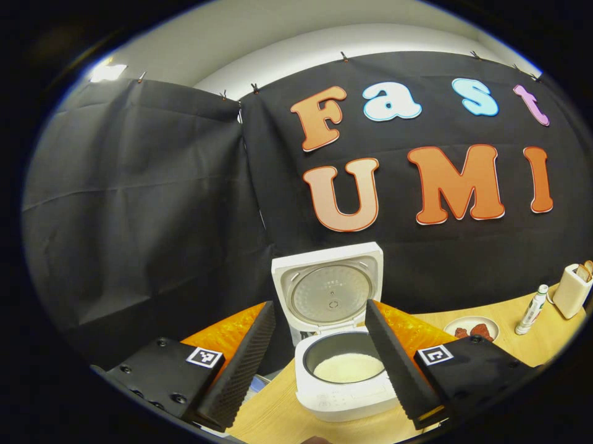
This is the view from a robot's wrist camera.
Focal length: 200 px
Verify: point (369, 361) has smaller depth from the camera than point (219, 127).
=> Yes.
Along the viewing direction, how far away is point (357, 142), in centimeters? Just the number.
=> 70.2
Do you think point (317, 137) or point (247, 222) is closer to the camera?
=> point (317, 137)
